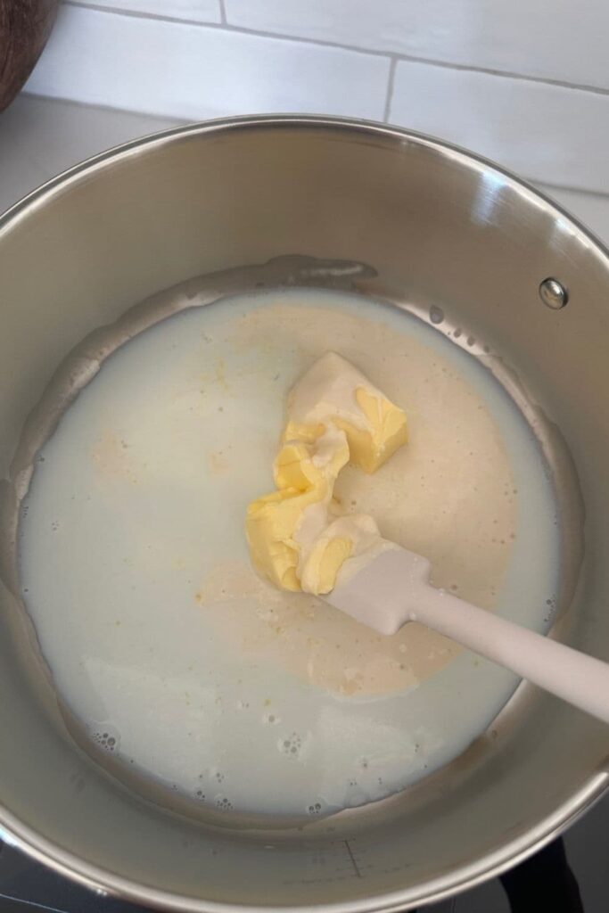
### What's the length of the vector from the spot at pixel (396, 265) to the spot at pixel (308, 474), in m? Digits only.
0.10

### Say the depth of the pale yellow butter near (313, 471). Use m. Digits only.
0.38

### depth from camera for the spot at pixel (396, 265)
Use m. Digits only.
0.44

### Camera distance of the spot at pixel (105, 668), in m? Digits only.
0.38

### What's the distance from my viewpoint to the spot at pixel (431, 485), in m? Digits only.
0.41

